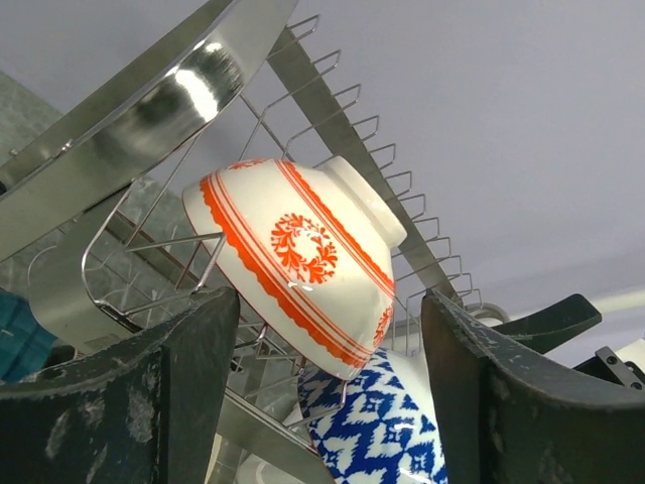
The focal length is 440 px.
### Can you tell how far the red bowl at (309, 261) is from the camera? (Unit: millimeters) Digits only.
156

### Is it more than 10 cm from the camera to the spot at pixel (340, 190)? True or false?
true

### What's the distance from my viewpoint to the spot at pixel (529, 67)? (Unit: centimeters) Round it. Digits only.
50

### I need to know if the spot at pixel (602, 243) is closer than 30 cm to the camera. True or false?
false

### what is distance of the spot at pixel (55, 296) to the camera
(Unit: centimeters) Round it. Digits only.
14

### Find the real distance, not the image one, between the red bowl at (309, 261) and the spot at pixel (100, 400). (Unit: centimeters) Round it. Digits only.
10

